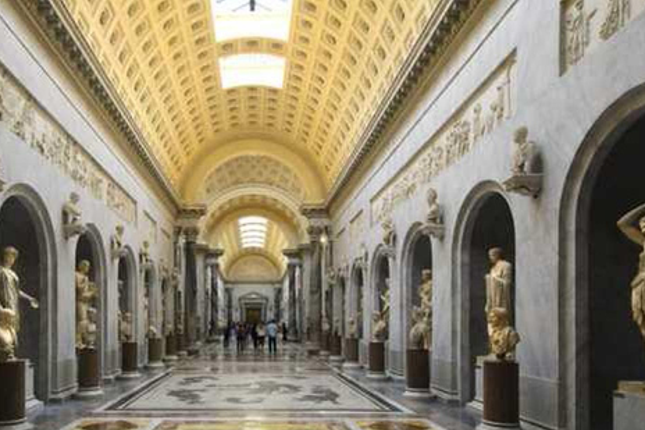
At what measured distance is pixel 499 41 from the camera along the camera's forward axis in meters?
11.9

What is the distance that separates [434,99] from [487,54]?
3711 mm

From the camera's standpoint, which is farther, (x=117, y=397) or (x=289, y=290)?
(x=289, y=290)

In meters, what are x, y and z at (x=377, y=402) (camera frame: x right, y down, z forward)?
(1.08, 3.75, 13.62)

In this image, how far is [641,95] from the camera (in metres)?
7.69

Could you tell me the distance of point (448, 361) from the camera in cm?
1389

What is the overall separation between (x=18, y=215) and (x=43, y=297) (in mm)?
1713

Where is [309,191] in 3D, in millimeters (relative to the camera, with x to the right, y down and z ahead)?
(-712, -1186, 34883)

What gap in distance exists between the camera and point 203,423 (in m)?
10.6

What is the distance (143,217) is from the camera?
25.5 m

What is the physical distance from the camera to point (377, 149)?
22888 mm

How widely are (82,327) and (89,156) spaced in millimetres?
4613

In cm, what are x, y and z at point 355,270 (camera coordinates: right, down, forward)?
(128, 226, 2765)

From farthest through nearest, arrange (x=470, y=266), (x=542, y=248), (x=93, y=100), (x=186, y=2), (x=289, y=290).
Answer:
(x=289, y=290)
(x=186, y=2)
(x=93, y=100)
(x=470, y=266)
(x=542, y=248)

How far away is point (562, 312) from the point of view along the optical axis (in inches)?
358

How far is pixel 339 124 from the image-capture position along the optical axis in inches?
1099

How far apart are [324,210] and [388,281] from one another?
13242mm

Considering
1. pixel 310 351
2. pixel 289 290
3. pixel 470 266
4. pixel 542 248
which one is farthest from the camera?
pixel 289 290

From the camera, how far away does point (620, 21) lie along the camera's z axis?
27.0 ft

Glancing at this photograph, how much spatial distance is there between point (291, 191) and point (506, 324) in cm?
2905

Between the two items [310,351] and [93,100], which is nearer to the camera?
[93,100]

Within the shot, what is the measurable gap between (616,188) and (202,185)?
28079mm

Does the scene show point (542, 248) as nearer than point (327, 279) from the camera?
Yes
